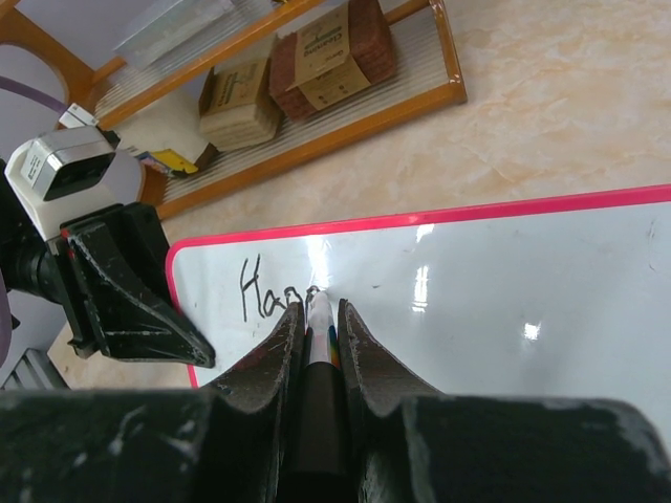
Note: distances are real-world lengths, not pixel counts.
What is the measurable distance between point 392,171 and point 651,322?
0.326 m

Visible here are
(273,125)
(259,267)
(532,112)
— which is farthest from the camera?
(273,125)

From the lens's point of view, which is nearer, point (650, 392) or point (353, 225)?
point (650, 392)

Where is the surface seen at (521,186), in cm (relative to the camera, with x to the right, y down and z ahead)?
(16.7, -6.2, 36.7)

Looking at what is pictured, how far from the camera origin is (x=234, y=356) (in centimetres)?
27.6

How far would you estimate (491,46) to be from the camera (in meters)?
0.450

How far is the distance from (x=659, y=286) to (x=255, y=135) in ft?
1.598

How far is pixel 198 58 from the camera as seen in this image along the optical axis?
1.450 feet

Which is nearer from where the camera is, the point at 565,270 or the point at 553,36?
the point at 565,270

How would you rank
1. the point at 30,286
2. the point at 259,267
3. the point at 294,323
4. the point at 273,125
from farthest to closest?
1. the point at 273,125
2. the point at 30,286
3. the point at 259,267
4. the point at 294,323

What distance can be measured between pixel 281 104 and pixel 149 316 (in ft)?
1.081

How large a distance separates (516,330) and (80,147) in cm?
26.4

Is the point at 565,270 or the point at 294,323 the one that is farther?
the point at 565,270

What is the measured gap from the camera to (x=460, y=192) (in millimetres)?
395

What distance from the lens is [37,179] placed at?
0.247m

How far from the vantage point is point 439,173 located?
16.37 inches

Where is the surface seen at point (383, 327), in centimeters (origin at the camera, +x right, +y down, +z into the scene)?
(2.4, 3.6, 20.7)

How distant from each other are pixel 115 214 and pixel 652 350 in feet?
1.022

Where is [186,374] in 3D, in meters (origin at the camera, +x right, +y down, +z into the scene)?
(-0.175, 0.140, 0.480)

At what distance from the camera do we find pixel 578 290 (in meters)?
0.158

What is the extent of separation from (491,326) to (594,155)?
25.4cm

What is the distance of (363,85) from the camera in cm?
48.2

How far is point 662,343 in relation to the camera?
148 millimetres
